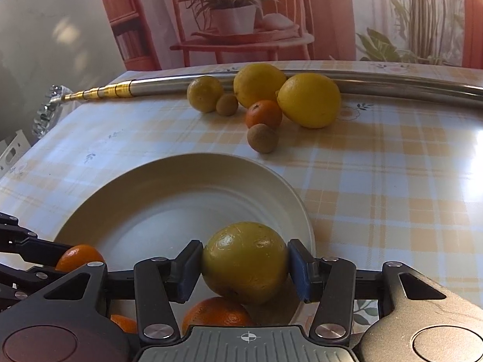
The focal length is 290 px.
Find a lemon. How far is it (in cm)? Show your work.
Position in the image: (309, 99)
Endpoints: (283, 84), (337, 114)
Span in pixels = sqrt((337 - 283)^2 + (114 - 84)^2) = 62 px
Actual span ≈ 6.0 cm
Distance = focal length * actual span / span in pixels = 290 * 6.0 / 62 = 28.1 cm
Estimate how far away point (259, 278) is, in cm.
11.8
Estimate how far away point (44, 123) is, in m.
0.604
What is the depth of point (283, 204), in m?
0.194
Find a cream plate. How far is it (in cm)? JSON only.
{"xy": [173, 201], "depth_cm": 23.9}
